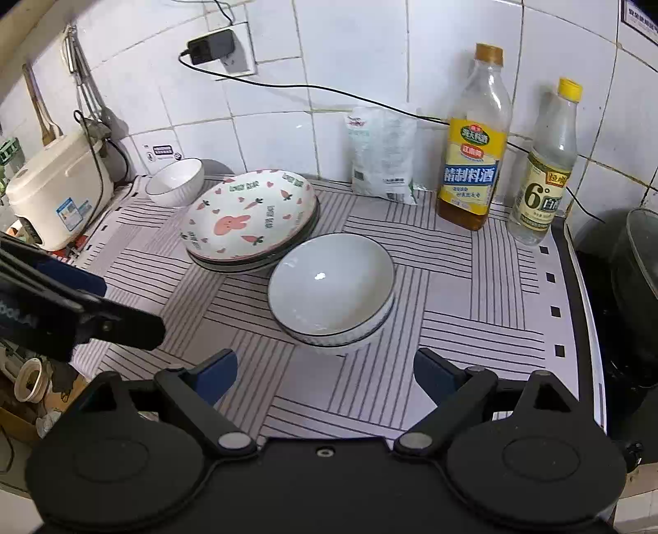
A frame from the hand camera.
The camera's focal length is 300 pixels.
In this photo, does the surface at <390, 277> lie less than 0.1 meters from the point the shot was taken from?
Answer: Nope.
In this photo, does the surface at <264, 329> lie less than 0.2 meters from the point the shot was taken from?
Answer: Nope.
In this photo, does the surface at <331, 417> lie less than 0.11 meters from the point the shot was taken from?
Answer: Nope.
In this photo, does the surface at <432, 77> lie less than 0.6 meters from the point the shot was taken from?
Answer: Yep.
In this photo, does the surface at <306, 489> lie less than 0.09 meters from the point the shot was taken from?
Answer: Yep.
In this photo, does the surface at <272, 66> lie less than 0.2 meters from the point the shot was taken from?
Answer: Nope.
